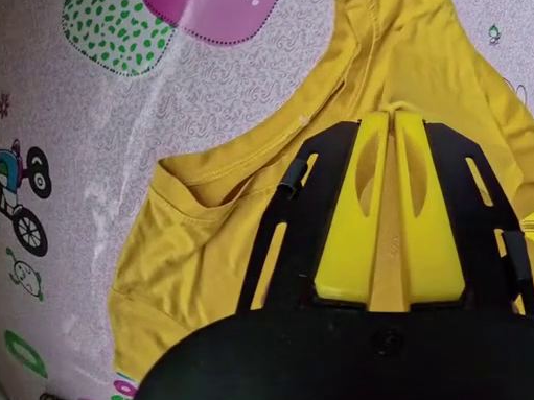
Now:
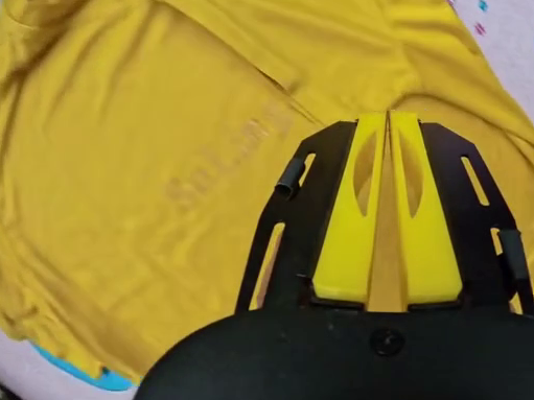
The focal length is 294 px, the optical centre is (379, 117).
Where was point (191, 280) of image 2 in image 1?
hidden
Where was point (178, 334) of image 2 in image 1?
hidden
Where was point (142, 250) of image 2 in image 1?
hidden
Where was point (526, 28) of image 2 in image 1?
out of view
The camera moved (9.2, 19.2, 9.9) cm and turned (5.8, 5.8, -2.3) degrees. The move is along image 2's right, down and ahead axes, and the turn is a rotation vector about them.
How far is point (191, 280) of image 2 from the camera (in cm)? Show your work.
Match in image 1: hidden, so can't triangulate
Depth by eye ≈ 22.3 cm
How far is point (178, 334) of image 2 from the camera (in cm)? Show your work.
Match in image 1: hidden, so can't triangulate
Depth by eye ≈ 21.0 cm
